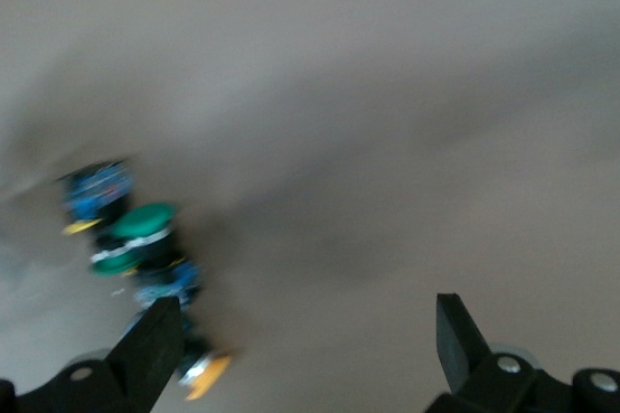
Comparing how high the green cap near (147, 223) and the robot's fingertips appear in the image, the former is higher.
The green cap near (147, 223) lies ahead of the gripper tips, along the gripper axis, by 13.2 centimetres.
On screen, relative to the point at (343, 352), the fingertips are higher.
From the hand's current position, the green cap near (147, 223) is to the left.
